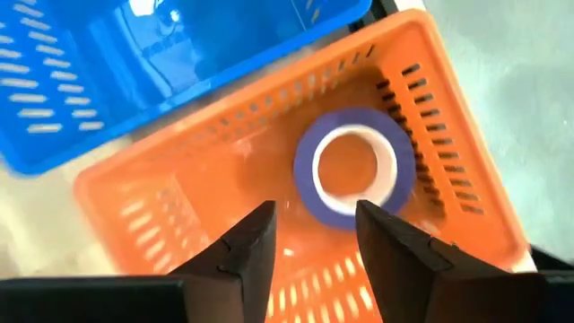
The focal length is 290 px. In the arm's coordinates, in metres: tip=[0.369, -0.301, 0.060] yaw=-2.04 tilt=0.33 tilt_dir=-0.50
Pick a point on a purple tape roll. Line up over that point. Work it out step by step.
Purple tape roll: at (353, 169)
Spot straight below the gripper: (313, 198)
Offset right in the picture ~ 0.026 m
Offset up in the picture ~ 0.013 m
Picture right, in the arm's axes = (cos(yaw), sin(yaw)) = (cos(-2.04), sin(-2.04)) = (-0.452, -0.892)
Picture up, in the arm's axes = (-sin(yaw), cos(yaw)) = (0.892, -0.452)
Move = offset right * picture right + offset up * picture up = 0.026 * (-0.452, -0.892) + 0.013 * (0.892, -0.452) = (0.000, -0.029) m
Target = tip + move = (0.369, -0.301) + (0.000, -0.029) = (0.369, -0.330) m
Distance to move = sqrt(0.000**2 + (-0.029)**2) = 0.029 m
Lined up already (within 0.02 m)? 0.029 >= 0.02, so no
